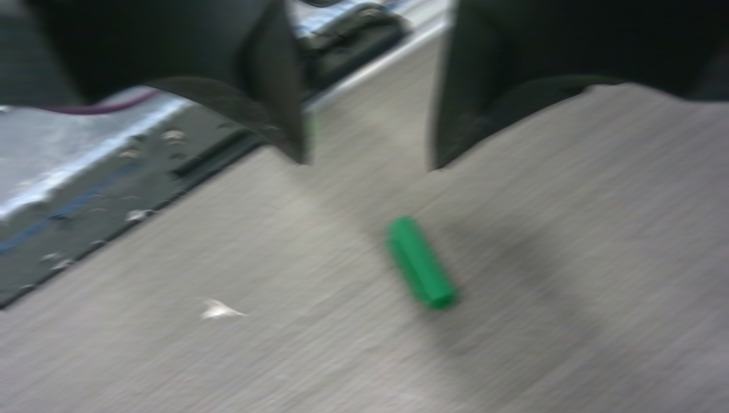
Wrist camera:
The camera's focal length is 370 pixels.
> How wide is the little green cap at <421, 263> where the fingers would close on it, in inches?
around 0.6 in
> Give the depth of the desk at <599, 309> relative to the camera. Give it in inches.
around 5.1 in
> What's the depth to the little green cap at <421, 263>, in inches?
around 6.0 in
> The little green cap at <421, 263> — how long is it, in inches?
around 1.7 in
